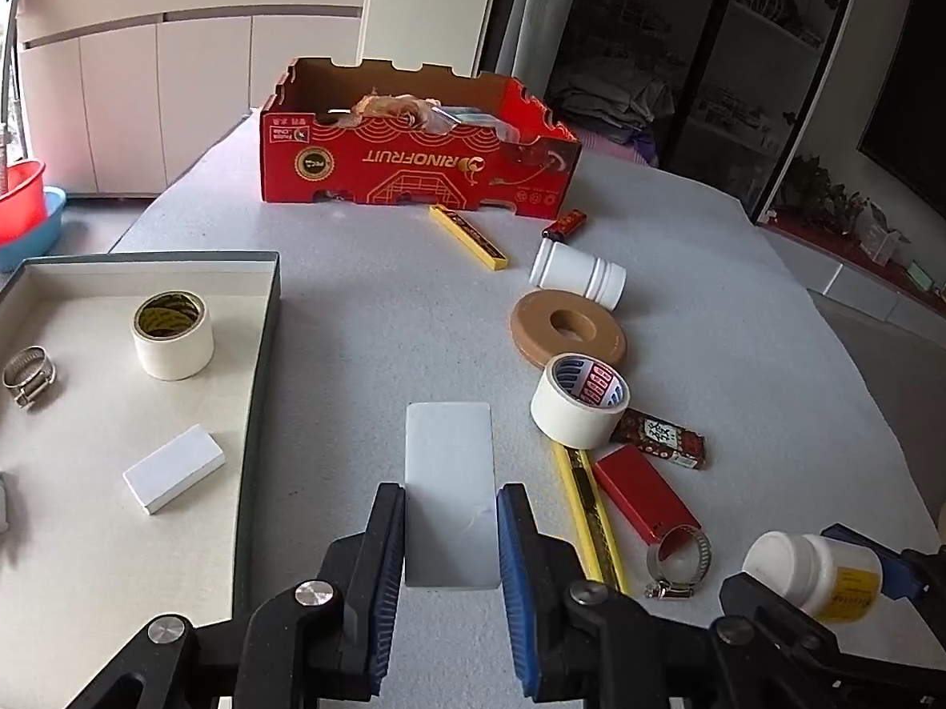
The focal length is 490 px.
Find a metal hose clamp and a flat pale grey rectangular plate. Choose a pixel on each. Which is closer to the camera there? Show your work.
Metal hose clamp: at (31, 375), depth ≈ 20.8 cm
Flat pale grey rectangular plate: at (450, 495), depth ≈ 11.8 cm
Comparison: 11.8 < 20.8
Answer: flat pale grey rectangular plate
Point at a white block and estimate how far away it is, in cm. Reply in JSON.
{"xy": [175, 467], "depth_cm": 20.3}
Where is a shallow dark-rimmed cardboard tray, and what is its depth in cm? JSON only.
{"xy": [62, 267], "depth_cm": 25.8}
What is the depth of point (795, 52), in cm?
102.7
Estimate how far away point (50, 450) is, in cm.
19.7
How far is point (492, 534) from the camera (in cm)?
11.4
